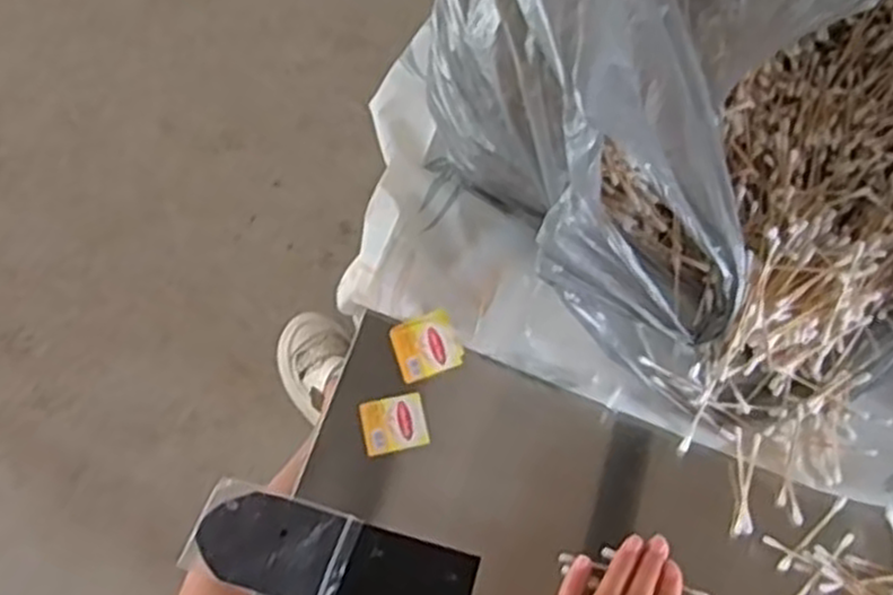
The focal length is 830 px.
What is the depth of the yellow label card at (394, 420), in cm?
58.6
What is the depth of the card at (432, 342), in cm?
61.0
